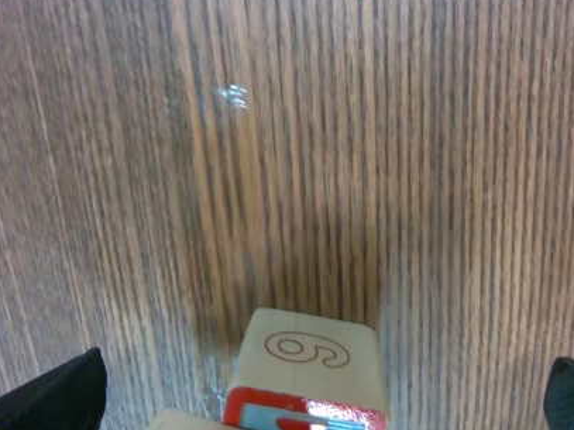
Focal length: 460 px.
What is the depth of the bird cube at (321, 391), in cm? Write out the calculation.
Actual span ≈ 2.8 cm
Edges: (235, 375), (388, 405)
Span in pixels = √((388 − 235)² + (405 − 375)²) = 156 px
Distance = focal length × actual span / span in pixels = 460 × 2.8 / 156 = 8.3 cm
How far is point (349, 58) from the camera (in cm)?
9.3
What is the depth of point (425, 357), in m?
0.112
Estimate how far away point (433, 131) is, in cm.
9.7
